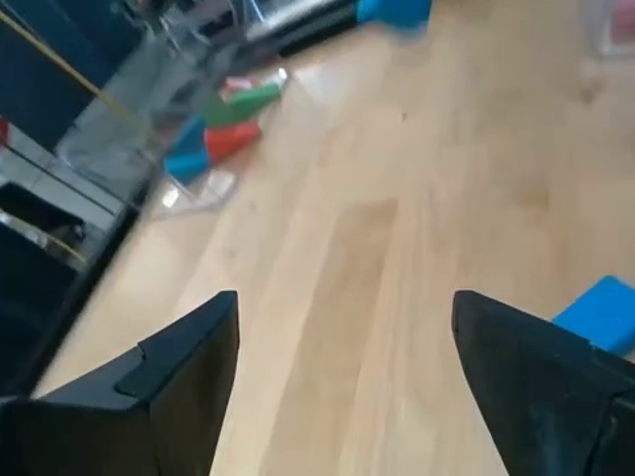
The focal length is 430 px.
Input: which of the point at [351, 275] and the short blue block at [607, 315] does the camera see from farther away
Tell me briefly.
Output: Looks like the point at [351, 275].
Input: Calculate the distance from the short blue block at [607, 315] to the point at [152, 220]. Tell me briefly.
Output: That's roughly 45.1 centimetres.
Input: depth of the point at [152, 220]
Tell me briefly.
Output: That's 49.9 centimetres.
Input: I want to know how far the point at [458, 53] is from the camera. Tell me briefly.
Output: That's 37.9 centimetres.
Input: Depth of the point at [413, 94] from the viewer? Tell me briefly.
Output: Around 37.7 centimetres.
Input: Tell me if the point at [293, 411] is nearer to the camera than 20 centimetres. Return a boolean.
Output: False
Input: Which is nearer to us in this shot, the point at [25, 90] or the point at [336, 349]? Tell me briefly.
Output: That's the point at [336, 349].
